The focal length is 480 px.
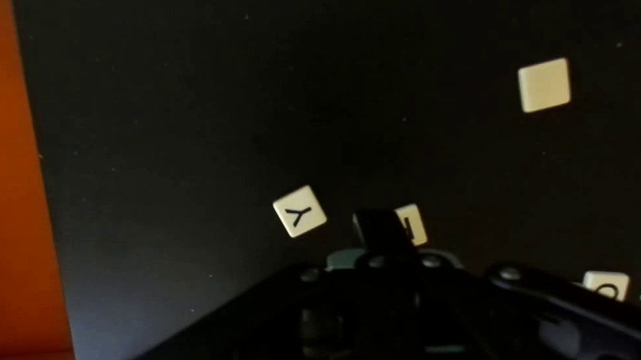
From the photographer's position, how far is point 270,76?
20.5 centimetres

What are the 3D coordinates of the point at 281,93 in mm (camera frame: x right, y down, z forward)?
(-17, -38, 207)

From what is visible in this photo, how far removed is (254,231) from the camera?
0.224 meters

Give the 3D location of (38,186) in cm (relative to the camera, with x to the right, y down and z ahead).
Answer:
(-39.7, 0.9, 65.3)

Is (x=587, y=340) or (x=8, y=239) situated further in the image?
(x=8, y=239)

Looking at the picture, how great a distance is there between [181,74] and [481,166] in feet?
0.454

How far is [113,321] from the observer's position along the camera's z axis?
0.234 meters

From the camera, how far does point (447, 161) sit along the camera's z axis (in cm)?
21.9

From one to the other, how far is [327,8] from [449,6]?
0.050 metres

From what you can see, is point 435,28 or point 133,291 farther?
point 133,291

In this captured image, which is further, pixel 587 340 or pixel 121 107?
pixel 121 107

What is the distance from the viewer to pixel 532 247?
0.762 feet

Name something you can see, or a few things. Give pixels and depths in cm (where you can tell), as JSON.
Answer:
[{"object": "lone block", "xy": [544, 85], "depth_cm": 21.0}, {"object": "lettered block", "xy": [413, 227]}]

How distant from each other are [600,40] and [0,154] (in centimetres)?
70.9

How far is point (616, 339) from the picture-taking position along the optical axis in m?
0.103

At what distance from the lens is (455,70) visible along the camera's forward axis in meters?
0.208

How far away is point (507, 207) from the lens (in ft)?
0.743

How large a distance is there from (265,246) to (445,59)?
11.6cm
